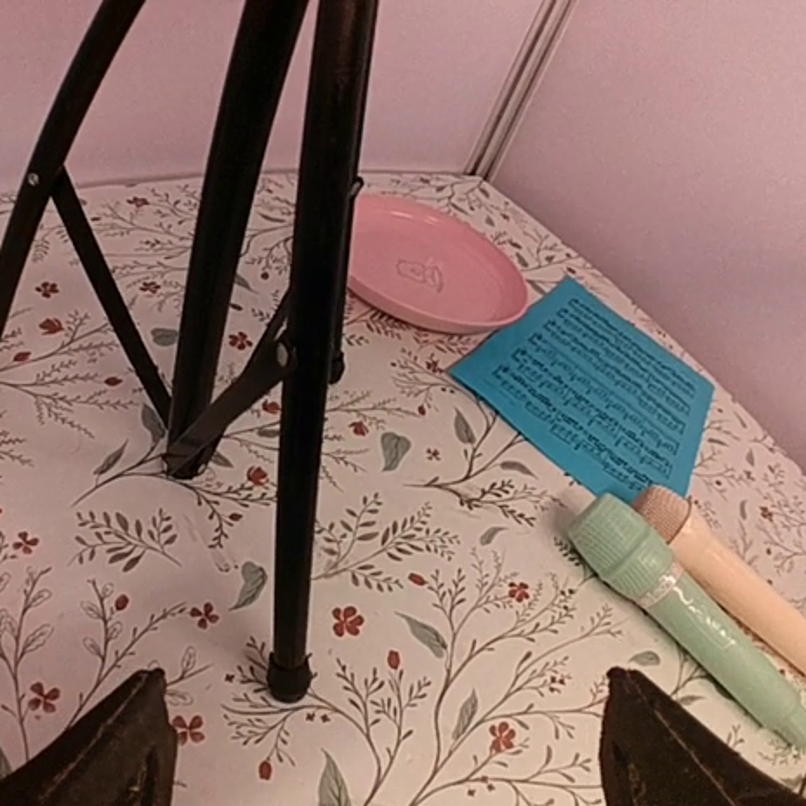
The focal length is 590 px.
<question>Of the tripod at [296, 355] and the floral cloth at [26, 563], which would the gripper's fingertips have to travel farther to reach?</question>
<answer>floral cloth</answer>
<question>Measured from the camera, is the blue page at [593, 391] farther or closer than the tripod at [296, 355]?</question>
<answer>farther</answer>
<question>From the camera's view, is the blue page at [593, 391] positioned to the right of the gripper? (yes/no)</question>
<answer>Yes</answer>
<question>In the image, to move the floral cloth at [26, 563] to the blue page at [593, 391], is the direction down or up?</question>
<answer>up</answer>
